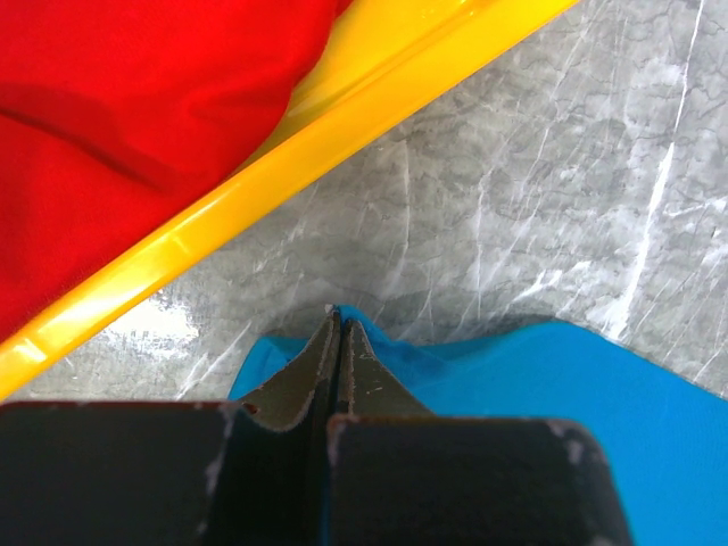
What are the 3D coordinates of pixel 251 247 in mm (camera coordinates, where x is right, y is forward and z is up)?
(-43, 173, 11)

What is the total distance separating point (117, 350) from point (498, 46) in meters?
0.17

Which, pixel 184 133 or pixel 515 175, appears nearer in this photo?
pixel 184 133

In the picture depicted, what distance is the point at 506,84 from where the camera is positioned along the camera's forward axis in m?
0.18

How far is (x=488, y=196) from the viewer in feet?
0.62

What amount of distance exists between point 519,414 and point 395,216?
11.3 centimetres

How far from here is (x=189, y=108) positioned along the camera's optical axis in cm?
11.7

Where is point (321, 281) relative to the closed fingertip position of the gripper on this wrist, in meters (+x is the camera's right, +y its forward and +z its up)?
(-0.011, 0.034, 0.015)

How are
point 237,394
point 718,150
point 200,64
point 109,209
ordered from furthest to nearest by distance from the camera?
1. point 718,150
2. point 237,394
3. point 200,64
4. point 109,209

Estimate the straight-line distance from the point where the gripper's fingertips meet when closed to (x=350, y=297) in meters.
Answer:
0.04

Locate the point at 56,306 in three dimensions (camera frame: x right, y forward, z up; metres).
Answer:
(-0.071, 0.103, -0.007)

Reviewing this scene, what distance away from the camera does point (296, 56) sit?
0.419ft

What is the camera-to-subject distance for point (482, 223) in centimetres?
19.2

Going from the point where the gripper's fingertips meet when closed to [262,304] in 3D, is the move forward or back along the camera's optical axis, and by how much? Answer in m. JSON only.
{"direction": "forward", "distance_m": 0.030}

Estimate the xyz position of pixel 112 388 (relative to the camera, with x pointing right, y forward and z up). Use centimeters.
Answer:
(-9.9, 17.4, -4.4)

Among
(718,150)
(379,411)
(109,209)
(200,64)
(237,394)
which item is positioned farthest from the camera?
(718,150)

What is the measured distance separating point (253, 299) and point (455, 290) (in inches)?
3.43

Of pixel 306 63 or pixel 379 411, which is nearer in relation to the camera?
pixel 379 411

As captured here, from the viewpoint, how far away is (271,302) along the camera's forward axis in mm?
180

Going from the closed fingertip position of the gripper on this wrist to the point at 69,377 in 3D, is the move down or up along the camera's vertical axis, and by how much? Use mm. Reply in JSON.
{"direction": "down", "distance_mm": 21}

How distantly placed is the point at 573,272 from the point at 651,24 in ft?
0.36

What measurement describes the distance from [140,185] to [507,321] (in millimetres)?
163

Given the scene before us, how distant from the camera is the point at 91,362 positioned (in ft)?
0.56

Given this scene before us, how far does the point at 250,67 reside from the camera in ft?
0.41

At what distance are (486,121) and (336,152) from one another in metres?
0.10

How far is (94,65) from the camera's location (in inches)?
5.01

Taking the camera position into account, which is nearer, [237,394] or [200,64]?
[200,64]
